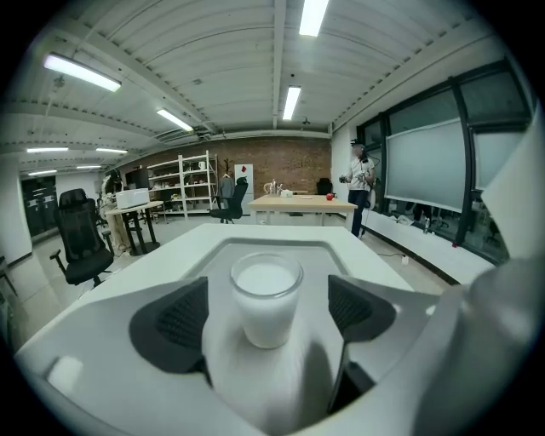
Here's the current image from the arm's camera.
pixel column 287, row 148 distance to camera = 3.33 metres
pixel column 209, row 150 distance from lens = 3.31 metres
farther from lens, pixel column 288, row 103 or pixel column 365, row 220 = pixel column 365, row 220
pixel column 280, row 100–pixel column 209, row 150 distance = 2.40 metres
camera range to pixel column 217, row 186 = 3.54 metres
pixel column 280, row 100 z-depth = 2.03 metres
